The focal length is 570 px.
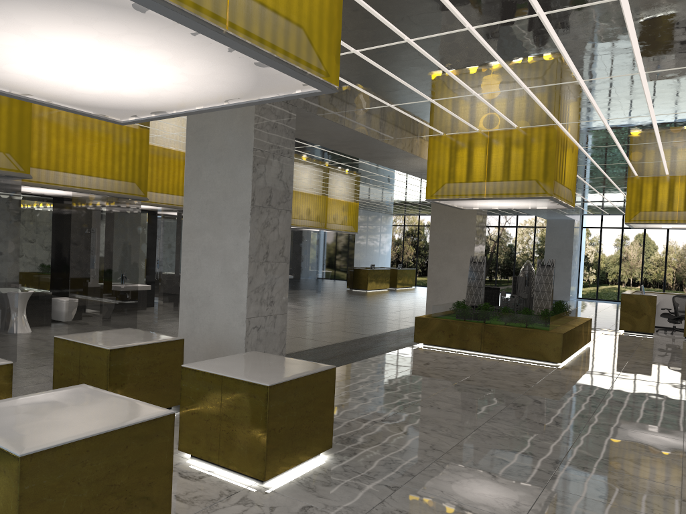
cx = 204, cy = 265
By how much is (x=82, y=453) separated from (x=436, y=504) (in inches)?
155

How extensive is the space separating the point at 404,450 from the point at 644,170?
61.0 ft

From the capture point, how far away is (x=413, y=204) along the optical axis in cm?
3739

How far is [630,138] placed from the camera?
49.0 ft

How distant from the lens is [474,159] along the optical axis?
49.3 ft

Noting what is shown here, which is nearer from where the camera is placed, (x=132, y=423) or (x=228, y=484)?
(x=132, y=423)

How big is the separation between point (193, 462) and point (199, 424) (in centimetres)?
51

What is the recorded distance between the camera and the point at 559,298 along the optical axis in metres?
38.1

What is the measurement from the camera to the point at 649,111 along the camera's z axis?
485 inches

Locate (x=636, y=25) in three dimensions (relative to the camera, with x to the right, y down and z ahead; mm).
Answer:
(5961, -3307, 7873)

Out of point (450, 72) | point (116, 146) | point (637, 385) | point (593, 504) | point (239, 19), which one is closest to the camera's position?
point (239, 19)

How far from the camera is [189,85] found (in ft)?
18.0

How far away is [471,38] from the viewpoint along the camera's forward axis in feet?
28.2

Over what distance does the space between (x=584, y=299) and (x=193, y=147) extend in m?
39.4

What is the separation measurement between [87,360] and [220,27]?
5.37 metres

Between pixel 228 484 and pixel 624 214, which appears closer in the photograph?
pixel 228 484

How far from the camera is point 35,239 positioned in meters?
16.5

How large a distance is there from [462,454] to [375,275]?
108ft

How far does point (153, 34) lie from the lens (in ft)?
13.8

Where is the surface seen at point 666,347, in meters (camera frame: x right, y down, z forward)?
(14.83, 2.61, 18.36)

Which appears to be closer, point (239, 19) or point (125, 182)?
point (239, 19)

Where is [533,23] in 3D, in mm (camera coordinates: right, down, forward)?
(4595, -3368, 7951)

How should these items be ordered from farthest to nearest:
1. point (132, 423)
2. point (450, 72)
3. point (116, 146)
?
1. point (116, 146)
2. point (450, 72)
3. point (132, 423)
